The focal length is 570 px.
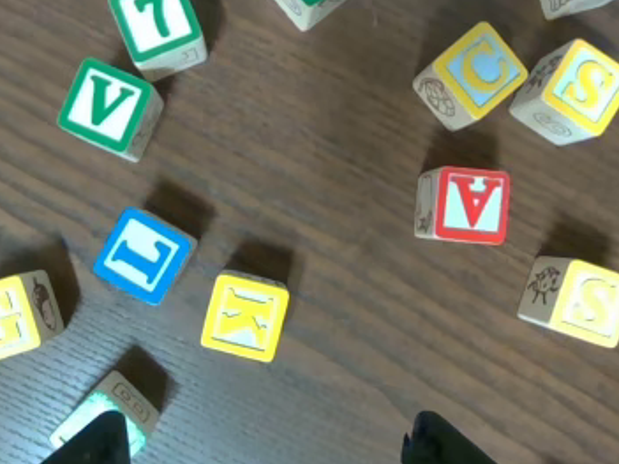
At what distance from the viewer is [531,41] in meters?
0.270

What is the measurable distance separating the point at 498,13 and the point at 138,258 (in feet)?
0.636

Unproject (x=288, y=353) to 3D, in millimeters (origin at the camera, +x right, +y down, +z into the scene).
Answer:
(-10, 55, 259)

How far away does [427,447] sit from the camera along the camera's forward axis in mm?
84

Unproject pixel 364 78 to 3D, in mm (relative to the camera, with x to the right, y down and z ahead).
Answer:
(24, -69, 262)

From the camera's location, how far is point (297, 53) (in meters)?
0.259

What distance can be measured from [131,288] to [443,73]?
0.151 meters

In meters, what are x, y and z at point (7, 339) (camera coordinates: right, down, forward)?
(-0.120, 0.043, 0.217)

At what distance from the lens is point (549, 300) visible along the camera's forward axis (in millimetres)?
246

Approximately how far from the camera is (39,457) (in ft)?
0.811

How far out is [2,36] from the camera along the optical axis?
24.5 cm

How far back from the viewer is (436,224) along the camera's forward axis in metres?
0.236

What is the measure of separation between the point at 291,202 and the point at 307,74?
0.189 feet

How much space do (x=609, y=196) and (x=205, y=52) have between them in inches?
7.65

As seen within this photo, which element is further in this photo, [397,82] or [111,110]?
[397,82]

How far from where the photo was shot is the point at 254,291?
0.226 metres

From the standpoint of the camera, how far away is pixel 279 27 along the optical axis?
258mm

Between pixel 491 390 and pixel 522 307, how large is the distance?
0.134 feet

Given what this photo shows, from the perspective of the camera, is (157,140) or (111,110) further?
(157,140)

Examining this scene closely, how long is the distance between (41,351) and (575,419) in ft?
0.810

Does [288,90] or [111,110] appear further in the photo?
[288,90]
